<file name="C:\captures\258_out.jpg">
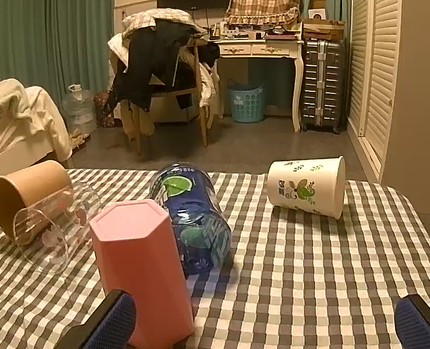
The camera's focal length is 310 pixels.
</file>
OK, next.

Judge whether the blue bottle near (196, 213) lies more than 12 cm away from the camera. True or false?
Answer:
true
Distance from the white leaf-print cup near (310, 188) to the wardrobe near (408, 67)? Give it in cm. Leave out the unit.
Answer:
100.0
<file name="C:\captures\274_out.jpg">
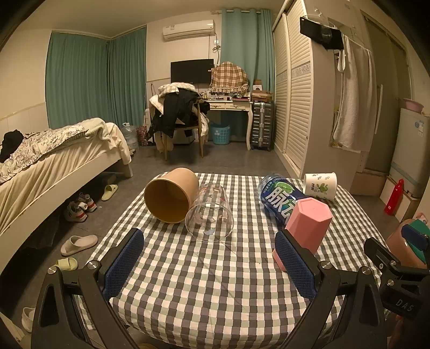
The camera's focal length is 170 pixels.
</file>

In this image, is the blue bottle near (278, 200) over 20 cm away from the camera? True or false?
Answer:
true
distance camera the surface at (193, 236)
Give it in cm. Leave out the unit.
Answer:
26.7
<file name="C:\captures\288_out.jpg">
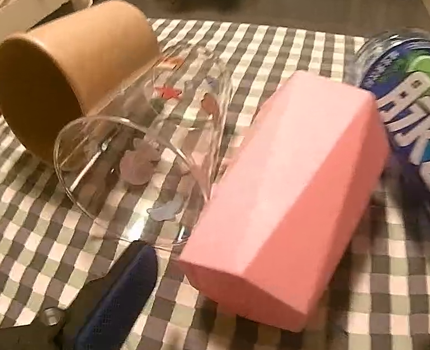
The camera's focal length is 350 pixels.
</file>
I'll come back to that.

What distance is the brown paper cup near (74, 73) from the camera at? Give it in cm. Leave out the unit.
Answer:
15.0
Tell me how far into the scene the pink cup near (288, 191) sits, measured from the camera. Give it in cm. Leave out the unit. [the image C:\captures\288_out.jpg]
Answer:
11.4
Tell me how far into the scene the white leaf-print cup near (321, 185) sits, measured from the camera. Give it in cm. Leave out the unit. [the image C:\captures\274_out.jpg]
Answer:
32.5
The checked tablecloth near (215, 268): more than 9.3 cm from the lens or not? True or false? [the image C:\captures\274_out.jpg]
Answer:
true
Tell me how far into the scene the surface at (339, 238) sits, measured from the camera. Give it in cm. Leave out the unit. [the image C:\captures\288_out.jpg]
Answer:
11.6
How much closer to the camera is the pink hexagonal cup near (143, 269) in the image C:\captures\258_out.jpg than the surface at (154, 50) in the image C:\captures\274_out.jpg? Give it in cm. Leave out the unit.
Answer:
201.4
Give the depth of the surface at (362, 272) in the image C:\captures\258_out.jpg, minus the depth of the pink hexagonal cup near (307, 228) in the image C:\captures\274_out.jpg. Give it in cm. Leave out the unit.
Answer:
8.9
